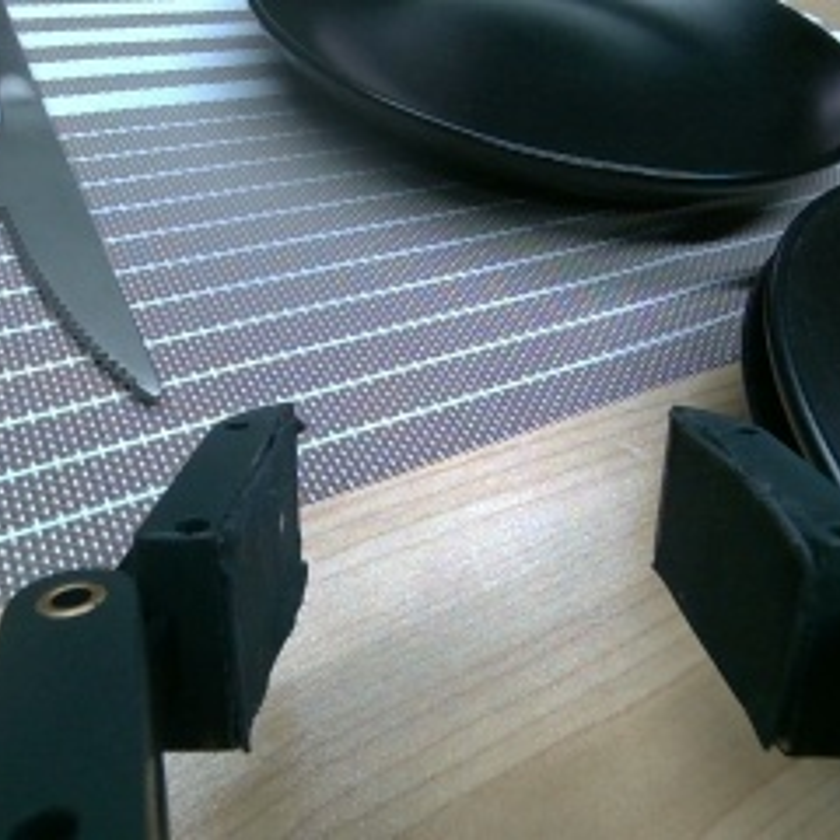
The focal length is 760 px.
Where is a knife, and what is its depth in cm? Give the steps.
Position in the image: (26, 173)
Edge pixels: (4, 223), (78, 192)
Span in pixels = sqrt((78 - 4)^2 + (223 - 192)^2) = 80 px
True span: about 1.9 cm
Depth = focal length * true span / span in pixels = 760 * 1.9 / 80 = 18.1 cm
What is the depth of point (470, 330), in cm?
17.9
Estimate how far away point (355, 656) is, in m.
0.121
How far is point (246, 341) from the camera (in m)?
0.165
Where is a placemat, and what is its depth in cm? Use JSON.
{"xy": [362, 288], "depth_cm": 18.3}
